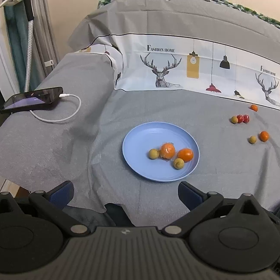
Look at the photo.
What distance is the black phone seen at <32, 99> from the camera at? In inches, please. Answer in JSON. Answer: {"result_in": 11.5}
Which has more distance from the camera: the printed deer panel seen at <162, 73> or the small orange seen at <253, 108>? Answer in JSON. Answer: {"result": "printed deer panel"}
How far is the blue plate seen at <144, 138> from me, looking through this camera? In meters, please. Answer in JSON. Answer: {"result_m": 0.446}
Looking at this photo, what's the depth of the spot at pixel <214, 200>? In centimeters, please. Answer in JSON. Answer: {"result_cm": 8.5}
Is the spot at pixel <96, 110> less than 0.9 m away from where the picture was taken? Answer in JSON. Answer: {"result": true}
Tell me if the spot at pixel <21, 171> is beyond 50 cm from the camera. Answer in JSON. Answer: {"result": false}
